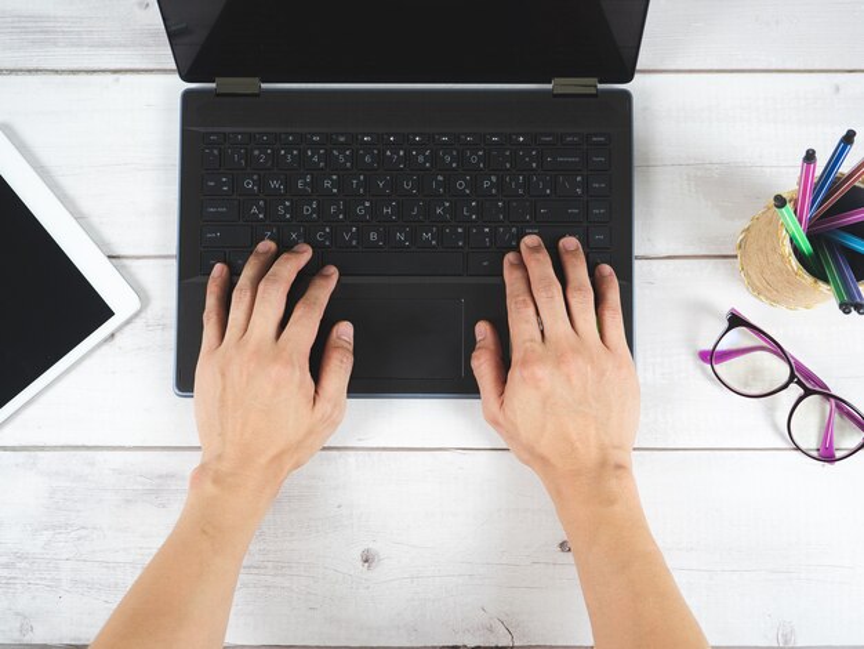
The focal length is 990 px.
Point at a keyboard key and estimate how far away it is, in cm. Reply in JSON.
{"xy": [396, 263], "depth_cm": 70.2}
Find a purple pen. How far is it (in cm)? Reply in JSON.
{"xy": [805, 188], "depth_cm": 61.1}
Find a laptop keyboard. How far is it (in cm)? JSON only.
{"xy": [403, 198], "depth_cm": 70.3}
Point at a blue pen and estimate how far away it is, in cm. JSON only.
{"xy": [831, 170], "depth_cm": 61.8}
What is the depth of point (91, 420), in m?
0.73
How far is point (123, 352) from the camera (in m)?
0.74
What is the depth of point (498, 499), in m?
0.73
